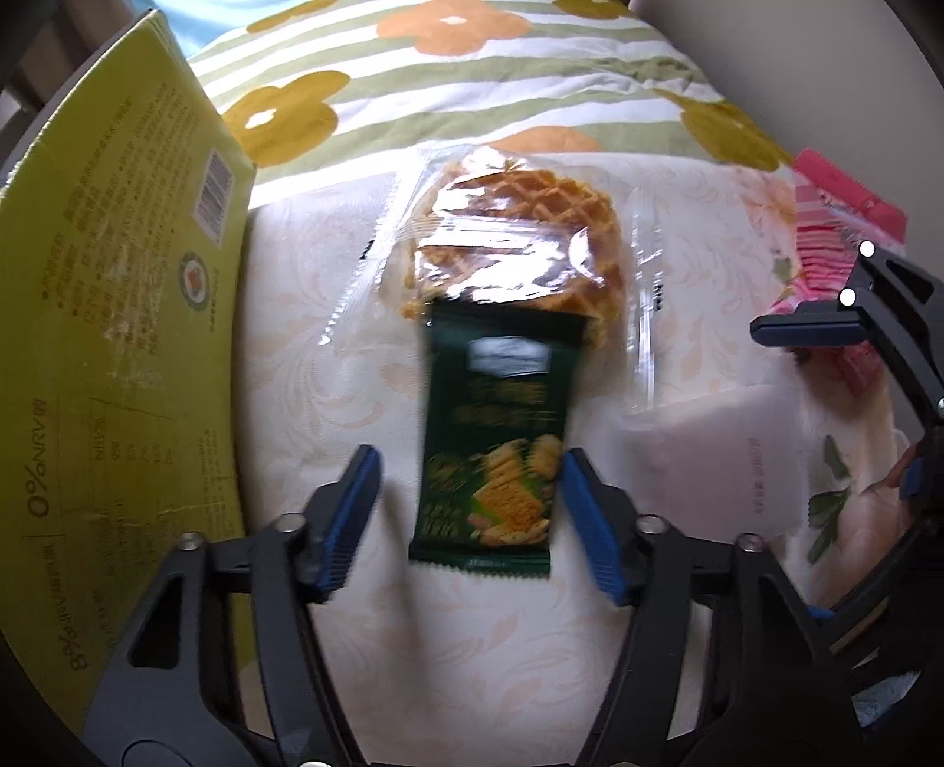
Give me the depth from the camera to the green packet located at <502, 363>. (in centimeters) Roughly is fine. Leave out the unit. 12
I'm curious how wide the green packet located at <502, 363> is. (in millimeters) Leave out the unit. 47
